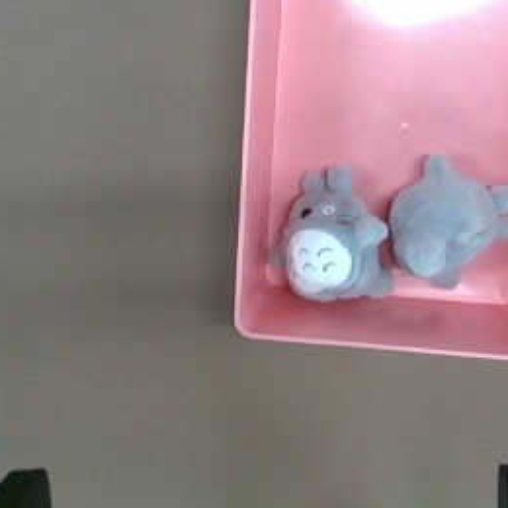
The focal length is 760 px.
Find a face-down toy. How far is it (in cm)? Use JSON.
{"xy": [452, 221], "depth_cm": 59.4}
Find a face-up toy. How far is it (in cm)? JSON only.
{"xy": [329, 251], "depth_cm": 59.6}
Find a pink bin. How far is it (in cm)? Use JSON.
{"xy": [262, 124], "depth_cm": 60.6}
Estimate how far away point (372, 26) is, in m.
0.63
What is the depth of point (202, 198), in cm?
66.9
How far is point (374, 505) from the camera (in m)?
0.72
